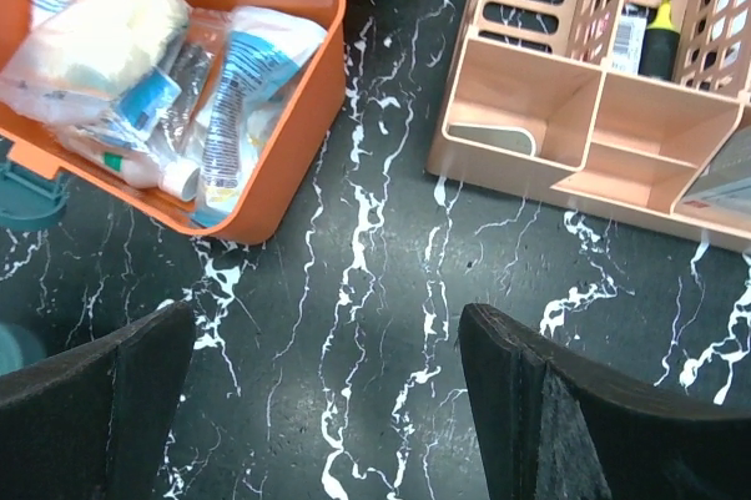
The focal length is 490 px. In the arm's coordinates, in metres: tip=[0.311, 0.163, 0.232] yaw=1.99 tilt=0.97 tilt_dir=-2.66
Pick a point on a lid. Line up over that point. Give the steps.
Lid: at (15, 198)
Where the gripper would land: (358, 305)
Offset right in the image: about -0.171 m
Offset up in the image: about 0.056 m
Image right, in the arm's axes = (cos(yaw), sin(yaw)) = (cos(1.99), sin(1.99)) = (-0.407, 0.913)
Image up, in the arm's axes = (-sin(yaw), cos(yaw)) = (-0.913, -0.407)
Move = offset right * image right + offset up * image up = -0.171 * (-0.407, 0.913) + 0.056 * (-0.913, -0.407) = (0.018, -0.179) m
Target = tip + move = (0.311, 0.163) + (0.018, -0.179) = (0.329, -0.016) m
Distance to move = sqrt(0.018^2 + (-0.179)^2) = 0.180 m
Lined up to begin with (within 0.02 m)? 0.180 >= 0.02, so no
